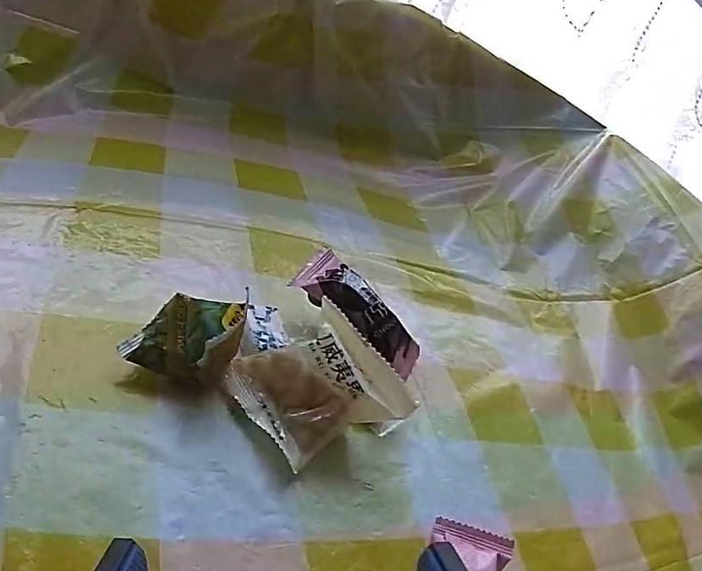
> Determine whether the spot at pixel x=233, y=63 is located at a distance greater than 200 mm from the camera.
yes
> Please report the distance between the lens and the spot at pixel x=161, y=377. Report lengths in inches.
8.7 in
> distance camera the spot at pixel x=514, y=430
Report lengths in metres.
0.298 m
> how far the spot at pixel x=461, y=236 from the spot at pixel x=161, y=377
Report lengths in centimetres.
32.7 cm
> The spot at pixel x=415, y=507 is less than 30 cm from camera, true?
yes
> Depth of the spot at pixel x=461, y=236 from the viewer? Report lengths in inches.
18.8 in
